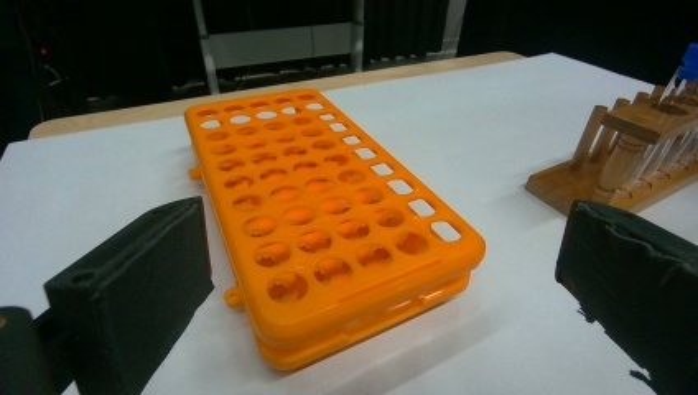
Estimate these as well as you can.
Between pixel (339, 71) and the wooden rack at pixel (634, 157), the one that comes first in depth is the wooden rack at pixel (634, 157).
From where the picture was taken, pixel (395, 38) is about 2467 mm away.
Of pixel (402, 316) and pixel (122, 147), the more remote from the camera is pixel (122, 147).
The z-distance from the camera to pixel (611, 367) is 187 mm.
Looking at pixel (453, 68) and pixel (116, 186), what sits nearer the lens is pixel (116, 186).
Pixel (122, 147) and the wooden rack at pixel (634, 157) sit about 430 mm from each other.
